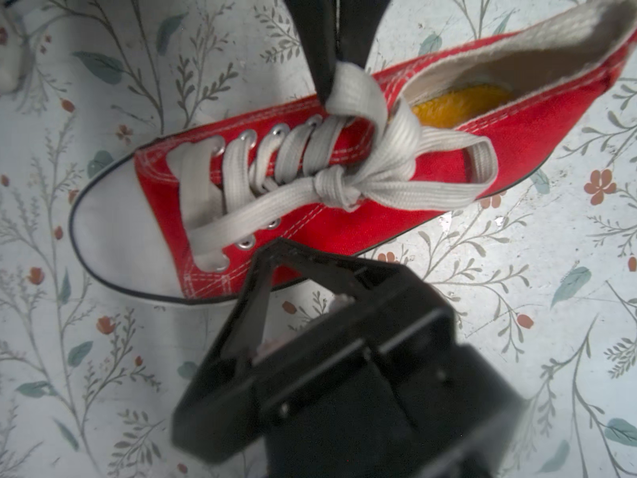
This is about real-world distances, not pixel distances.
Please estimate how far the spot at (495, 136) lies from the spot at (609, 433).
About 7.8 inches

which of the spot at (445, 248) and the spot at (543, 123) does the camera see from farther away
The spot at (445, 248)

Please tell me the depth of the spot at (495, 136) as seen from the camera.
About 4.4 inches

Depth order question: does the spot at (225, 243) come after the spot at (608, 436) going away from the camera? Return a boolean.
False

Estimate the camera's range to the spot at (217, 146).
About 4.8 inches

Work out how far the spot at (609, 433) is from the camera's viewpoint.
About 6.2 inches

